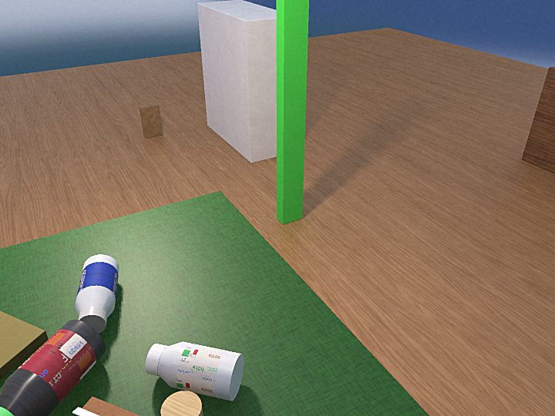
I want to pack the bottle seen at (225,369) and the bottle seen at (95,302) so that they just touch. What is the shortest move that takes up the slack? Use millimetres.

76 mm.

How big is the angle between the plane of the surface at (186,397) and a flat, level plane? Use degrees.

0°.

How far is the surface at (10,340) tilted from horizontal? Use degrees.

0°.

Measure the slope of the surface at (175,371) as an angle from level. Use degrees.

56°.

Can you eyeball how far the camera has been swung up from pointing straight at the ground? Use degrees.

58°.

